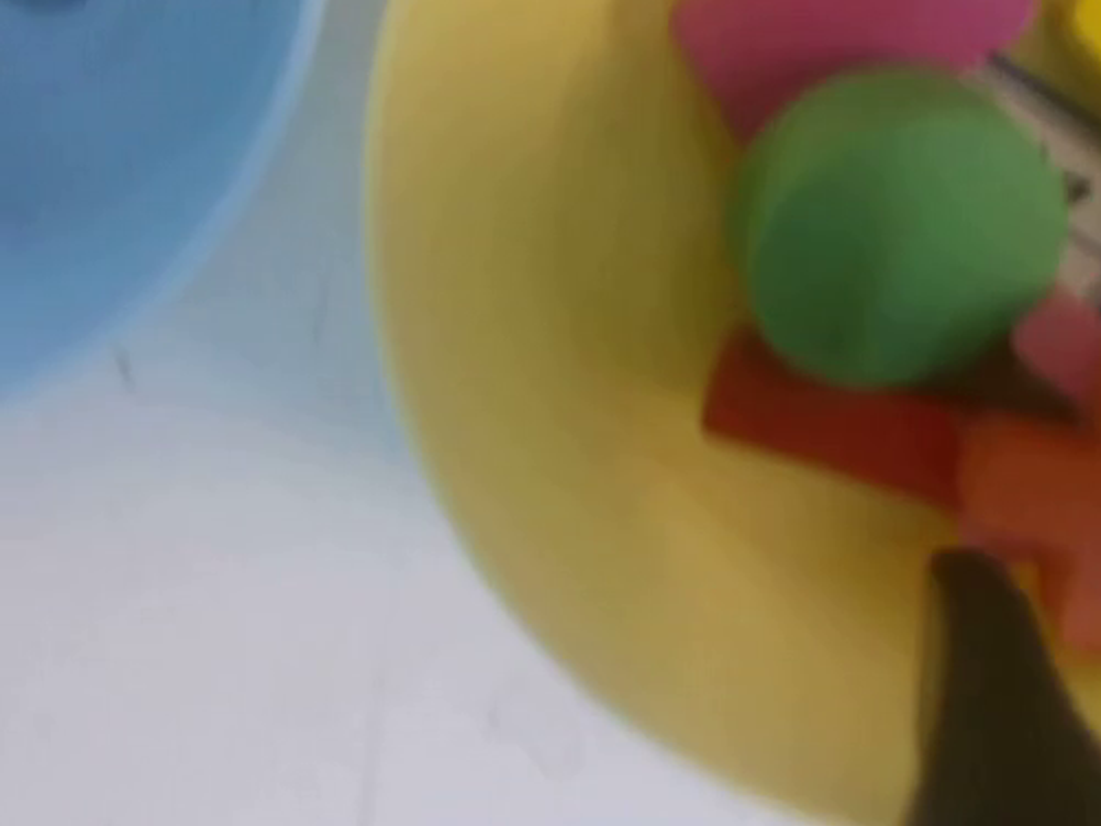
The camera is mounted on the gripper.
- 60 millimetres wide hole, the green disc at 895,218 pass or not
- Yes
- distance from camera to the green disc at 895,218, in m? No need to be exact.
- It's about 0.13 metres away.
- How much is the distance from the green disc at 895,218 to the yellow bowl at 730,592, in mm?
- Somewhere around 46 millimetres.
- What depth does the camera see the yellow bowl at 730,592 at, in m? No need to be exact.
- Approximately 0.15 metres.
